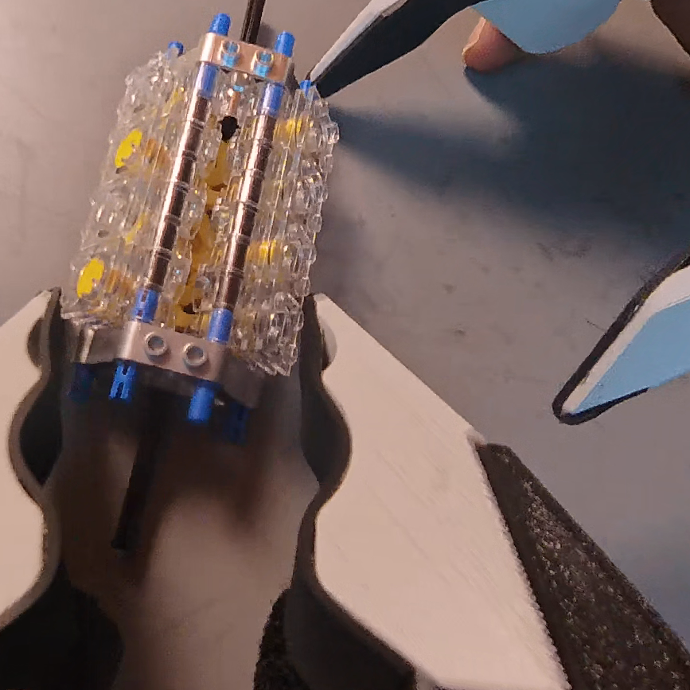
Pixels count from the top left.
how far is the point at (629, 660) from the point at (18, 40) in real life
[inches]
Around 7.2 inches
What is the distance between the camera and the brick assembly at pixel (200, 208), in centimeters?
Around 13.6 centimeters
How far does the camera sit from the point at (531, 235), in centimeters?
Around 19.4 centimeters
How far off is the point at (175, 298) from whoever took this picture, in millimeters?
Around 130 millimeters
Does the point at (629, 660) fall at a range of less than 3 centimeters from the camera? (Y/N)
N
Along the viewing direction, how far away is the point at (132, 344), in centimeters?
Around 11.9 centimeters
